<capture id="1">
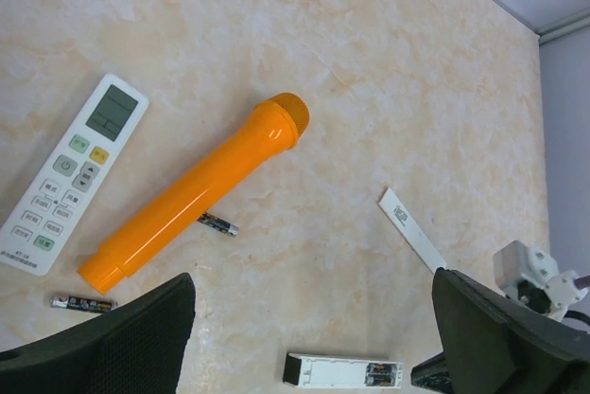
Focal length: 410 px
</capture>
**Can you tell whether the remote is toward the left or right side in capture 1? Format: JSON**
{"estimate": "left"}

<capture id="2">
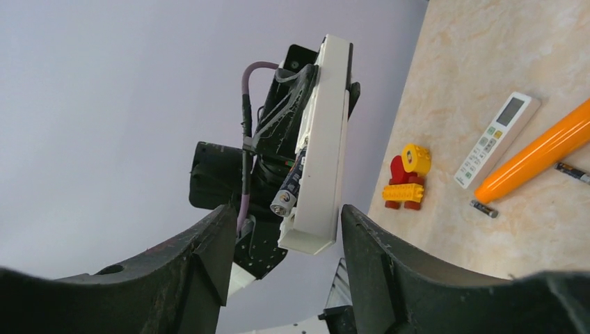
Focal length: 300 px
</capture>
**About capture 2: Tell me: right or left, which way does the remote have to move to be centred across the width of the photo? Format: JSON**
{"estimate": "left"}

